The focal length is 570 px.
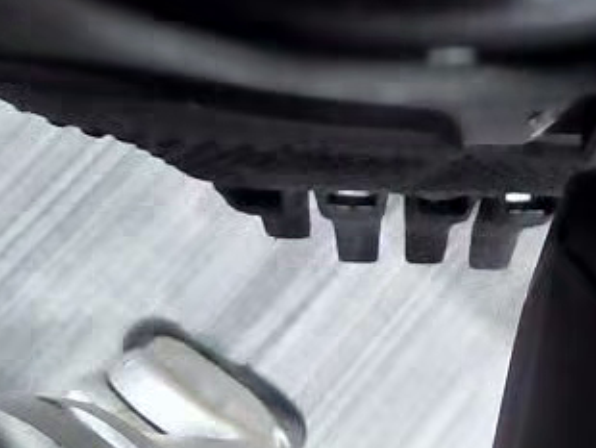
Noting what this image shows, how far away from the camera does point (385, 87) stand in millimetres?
53

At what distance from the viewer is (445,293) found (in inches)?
24.12

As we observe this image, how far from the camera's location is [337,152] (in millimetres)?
66

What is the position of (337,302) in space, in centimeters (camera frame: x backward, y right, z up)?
(-60.8, 4.0, -8.2)

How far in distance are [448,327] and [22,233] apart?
421 mm

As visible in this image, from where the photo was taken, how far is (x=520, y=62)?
0.160ft

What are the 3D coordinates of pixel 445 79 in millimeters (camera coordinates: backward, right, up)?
(-51, 13, 12)

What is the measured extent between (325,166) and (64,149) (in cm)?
58.6

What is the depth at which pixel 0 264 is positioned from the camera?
1.997 feet

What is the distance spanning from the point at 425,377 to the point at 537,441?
0.578m

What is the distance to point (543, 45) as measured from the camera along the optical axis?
4.7cm

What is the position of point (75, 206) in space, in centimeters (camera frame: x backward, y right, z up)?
(-61.2, -20.0, 1.1)

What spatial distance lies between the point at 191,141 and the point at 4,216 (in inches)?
23.50

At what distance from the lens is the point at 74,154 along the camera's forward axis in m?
0.617

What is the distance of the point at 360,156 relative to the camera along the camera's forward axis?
6.7 cm

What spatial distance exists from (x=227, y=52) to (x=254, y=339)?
0.567 m

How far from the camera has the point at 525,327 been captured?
0.226 ft

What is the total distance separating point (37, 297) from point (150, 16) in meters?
0.605
